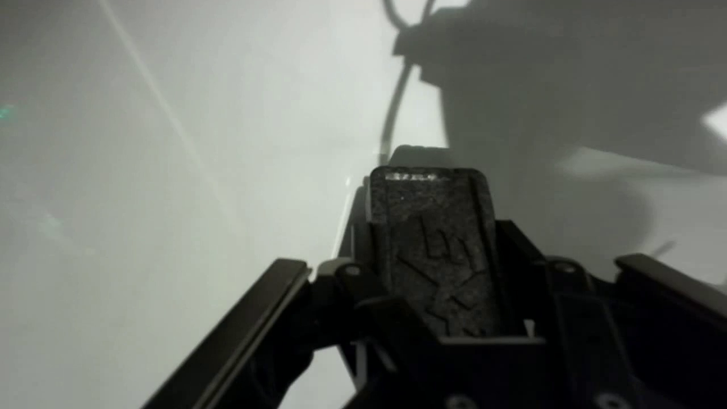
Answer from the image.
(1) Estimate, in the real 3D scene, the distance from the surface at (297,274) to the surface at (343,291). A rough figure will do.
Solution: 14 millimetres
(2) Report the depth value at the surface at (368,232).
[A] 150 millimetres
[B] 303 millimetres
Solution: [A]
(3) quick q: the surface at (297,274) under 300 millimetres from the cam?
[A] No
[B] Yes
Solution: [B]
(4) the depth at the surface at (366,345)?
[A] 187 millimetres
[B] 103 millimetres
Solution: [B]
(5) Depth ordering question: the surface at (343,291) in front of the surface at (264,359) relative to the camera?
[A] No
[B] Yes
Solution: [A]
